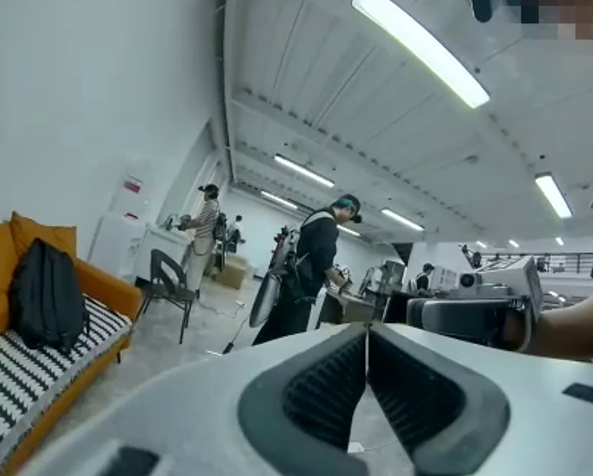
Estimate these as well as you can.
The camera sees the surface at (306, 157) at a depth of 4.1m.
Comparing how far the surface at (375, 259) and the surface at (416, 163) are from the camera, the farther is the surface at (375, 259).
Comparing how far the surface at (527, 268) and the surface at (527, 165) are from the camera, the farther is the surface at (527, 165).
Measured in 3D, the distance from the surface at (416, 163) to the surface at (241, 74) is 2.7m.
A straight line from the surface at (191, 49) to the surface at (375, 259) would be 4.7m long.
